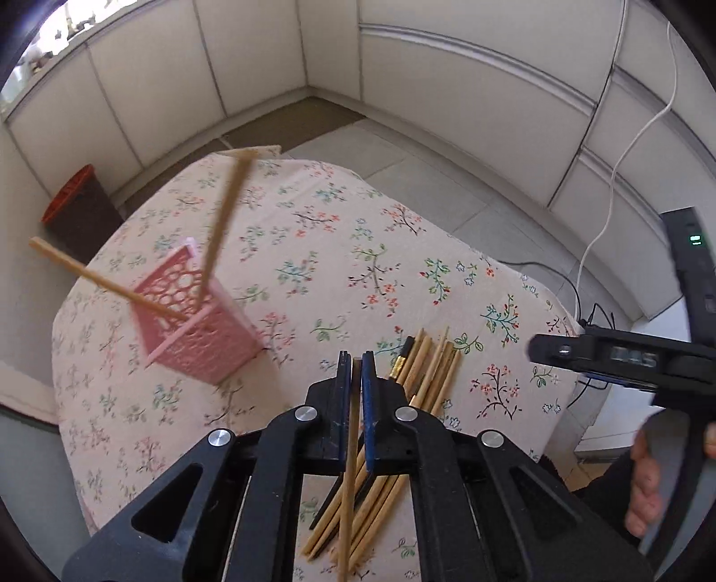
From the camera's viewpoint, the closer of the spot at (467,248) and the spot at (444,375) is the spot at (444,375).
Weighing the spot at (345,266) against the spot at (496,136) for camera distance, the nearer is the spot at (345,266).
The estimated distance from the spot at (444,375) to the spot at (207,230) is thirty-three centimetres.
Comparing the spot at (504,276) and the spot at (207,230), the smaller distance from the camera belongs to the spot at (504,276).
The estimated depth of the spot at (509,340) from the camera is twenty-four centimetres.
